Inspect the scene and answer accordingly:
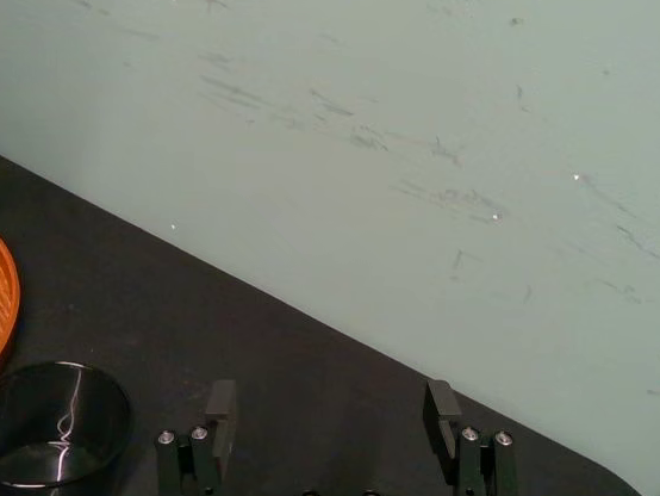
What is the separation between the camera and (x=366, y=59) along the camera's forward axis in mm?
375

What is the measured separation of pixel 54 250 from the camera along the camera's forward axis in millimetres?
391

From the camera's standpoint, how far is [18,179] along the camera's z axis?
1.537 ft

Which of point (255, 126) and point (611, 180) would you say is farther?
point (255, 126)

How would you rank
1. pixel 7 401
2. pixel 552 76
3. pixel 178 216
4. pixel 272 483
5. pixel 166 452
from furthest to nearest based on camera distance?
1. pixel 178 216
2. pixel 552 76
3. pixel 272 483
4. pixel 7 401
5. pixel 166 452

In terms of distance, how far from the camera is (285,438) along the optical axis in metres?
0.316

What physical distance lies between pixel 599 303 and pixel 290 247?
0.273 metres

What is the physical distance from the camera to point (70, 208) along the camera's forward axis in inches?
18.12

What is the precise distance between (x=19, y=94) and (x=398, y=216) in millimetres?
401

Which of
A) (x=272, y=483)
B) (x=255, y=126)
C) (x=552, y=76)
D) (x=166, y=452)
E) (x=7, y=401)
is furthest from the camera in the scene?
(x=255, y=126)

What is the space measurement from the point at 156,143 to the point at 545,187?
0.348 metres

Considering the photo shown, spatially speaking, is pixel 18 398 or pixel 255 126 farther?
pixel 255 126

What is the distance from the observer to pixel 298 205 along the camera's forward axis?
0.433m

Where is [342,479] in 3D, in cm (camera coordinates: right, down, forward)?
(0.8, 15.2, 30.5)

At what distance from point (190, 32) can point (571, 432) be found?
504mm

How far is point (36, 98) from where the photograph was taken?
0.461 meters

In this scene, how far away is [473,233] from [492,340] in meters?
0.105

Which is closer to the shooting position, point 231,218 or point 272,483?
point 272,483

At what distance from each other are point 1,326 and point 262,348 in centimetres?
18.5

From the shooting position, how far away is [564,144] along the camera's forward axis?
14.24 inches

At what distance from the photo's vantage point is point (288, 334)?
0.419 metres

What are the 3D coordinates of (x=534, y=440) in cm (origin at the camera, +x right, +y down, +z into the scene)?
(18.7, 17.6, 43.0)

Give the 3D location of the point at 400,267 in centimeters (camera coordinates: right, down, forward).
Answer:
(6.4, 1.8, 43.0)
